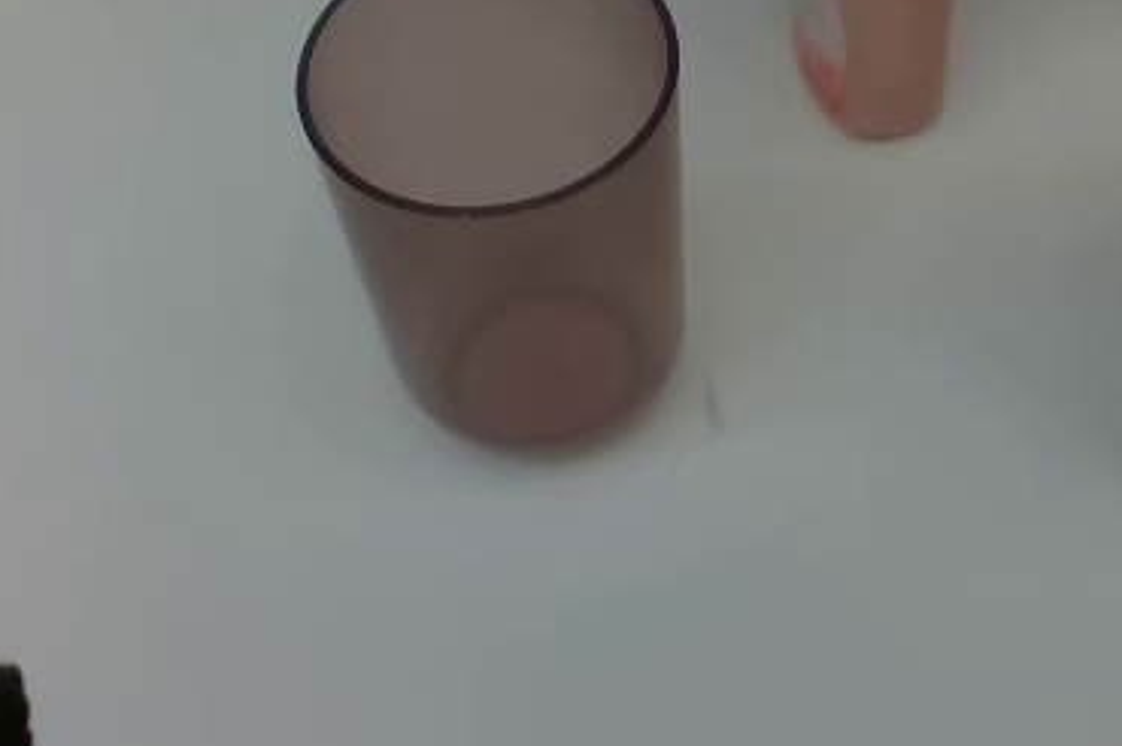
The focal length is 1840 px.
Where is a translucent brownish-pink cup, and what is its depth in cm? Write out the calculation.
Location: (489, 74)
Edges: (330, 189), (676, 183)
Apparent span = √((676 − 330)² + (189 − 183)²) = 346 px
Real span ≈ 6.6 cm
Distance = focal length × real span / apparent span = 1840 × 6.6 / 346 = 35.1 cm
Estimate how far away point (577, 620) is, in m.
0.388
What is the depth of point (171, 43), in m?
0.486
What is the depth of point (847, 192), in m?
0.449
